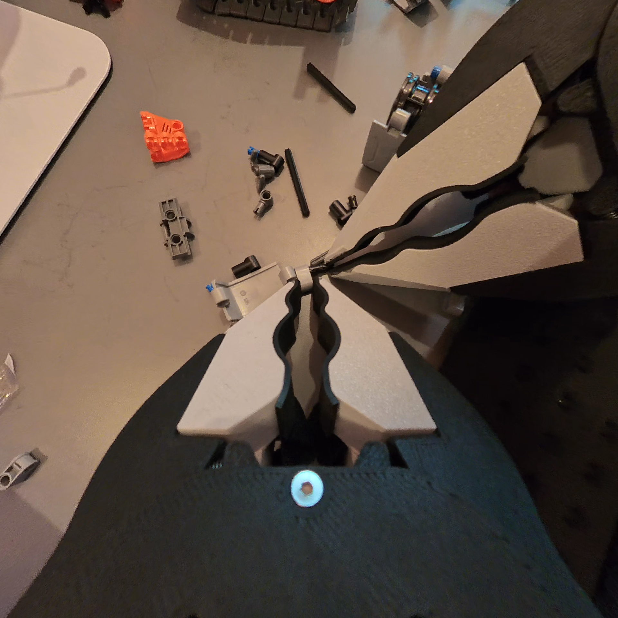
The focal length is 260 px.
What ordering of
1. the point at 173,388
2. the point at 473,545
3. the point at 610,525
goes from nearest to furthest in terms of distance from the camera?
the point at 473,545, the point at 173,388, the point at 610,525

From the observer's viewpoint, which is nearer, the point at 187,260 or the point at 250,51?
the point at 187,260

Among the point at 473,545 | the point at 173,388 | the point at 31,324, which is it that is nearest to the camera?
the point at 473,545

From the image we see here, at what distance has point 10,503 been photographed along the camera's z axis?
0.13m

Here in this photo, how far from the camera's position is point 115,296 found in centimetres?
15.2

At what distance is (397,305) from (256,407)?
0.11 m

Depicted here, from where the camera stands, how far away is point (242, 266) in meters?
0.15

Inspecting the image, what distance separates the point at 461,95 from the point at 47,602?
0.498ft

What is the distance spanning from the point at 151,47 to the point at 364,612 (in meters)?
0.30

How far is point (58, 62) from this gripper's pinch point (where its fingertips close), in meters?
0.23

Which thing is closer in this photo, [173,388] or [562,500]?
[173,388]

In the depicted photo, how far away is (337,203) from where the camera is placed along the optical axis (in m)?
0.16

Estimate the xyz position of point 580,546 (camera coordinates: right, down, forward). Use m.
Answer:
(0.119, 0.104, 0.113)

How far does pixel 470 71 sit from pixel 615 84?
0.04 m

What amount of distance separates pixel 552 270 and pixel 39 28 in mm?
341

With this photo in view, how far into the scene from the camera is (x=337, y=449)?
0.14 m

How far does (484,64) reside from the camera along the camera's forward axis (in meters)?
0.08

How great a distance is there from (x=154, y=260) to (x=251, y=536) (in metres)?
0.15

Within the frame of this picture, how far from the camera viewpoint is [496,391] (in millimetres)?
124

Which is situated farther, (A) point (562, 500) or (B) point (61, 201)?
(B) point (61, 201)

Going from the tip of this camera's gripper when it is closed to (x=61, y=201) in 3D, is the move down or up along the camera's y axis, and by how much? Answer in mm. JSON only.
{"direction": "up", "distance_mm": 52}

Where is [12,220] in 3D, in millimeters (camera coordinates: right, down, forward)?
(-182, -54, 159)

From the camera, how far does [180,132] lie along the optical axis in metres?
0.16

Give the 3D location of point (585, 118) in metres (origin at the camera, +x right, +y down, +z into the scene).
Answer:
(0.085, -0.058, 0.079)

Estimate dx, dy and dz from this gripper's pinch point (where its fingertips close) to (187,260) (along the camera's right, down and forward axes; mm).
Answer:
(-73, -14, 5)

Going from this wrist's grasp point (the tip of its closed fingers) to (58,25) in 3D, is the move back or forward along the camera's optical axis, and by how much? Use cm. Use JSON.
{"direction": "forward", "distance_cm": 3.0}

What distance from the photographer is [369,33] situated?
0.19m
